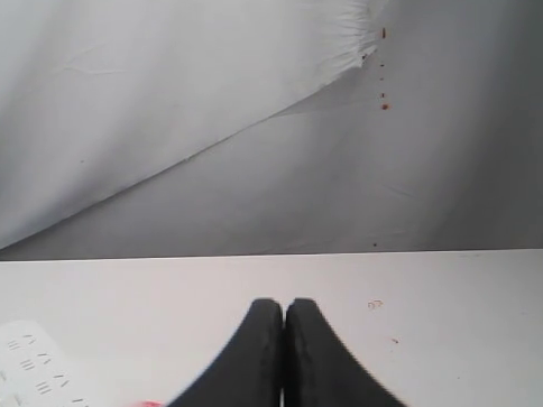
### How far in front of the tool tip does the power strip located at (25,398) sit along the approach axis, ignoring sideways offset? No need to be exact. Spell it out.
twenty-five centimetres

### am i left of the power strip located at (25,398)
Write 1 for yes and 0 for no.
0

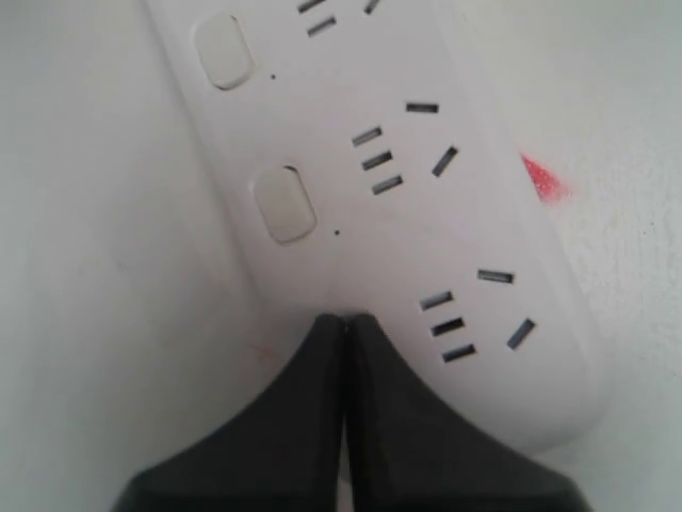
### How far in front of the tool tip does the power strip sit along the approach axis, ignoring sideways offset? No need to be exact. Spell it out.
two centimetres

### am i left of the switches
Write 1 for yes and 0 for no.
0

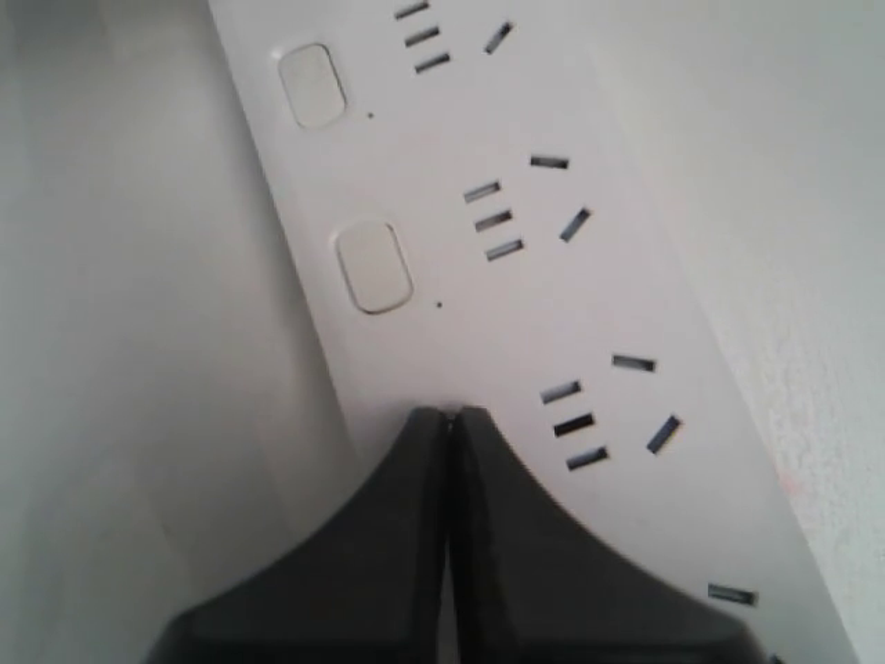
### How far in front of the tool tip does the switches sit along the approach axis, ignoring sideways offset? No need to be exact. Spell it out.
three centimetres

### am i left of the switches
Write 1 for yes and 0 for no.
0

